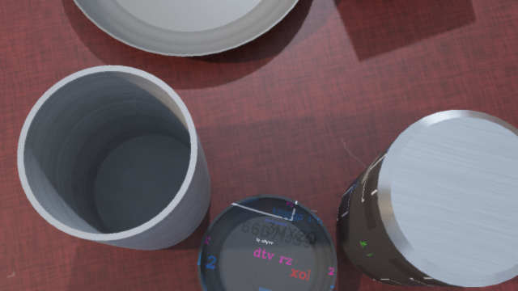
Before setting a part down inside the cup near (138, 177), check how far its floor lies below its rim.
roughly 10.2 centimeters
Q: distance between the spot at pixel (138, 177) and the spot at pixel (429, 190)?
roughly 17.4 centimeters
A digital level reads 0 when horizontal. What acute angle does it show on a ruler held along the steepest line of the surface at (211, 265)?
roughly 42 deg
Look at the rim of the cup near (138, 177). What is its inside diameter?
roughly 6.5 centimeters
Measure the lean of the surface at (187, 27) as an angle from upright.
roughly 89 deg
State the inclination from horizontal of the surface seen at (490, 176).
roughly 0 deg
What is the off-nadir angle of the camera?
roughly 13 deg
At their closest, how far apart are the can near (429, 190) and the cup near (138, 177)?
roughly 6.9 centimeters
